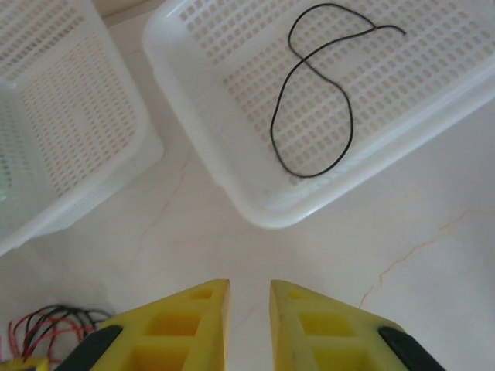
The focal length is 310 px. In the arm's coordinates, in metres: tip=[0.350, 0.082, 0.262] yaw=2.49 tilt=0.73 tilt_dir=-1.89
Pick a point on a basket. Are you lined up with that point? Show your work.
Basket: at (219, 54)
Where the gripper would land if lowered straight down: (313, 263)
Error right in the image ≈ -0.102 m
Error up in the image ≈ 0.252 m
Image right, in the arm's axes = (cos(yaw), sin(yaw)) = (cos(2.49), sin(2.49)) = (-0.795, 0.606)
Image up, in the arm's axes = (-sin(yaw), cos(yaw)) = (-0.606, -0.795)
Move = error right × image right + error up × image up = -0.102 × (-0.795, 0.606) + 0.252 × (-0.606, -0.795) = (-0.072, -0.262) m
Target = tip + move = (0.350, 0.082) + (-0.072, -0.262) = (0.278, -0.180) m
Distance to move = √((-0.072)² + (-0.262)²) = 0.272 m
Lined up (within 0.02 m)? 0.272 ≥ 0.02, so no
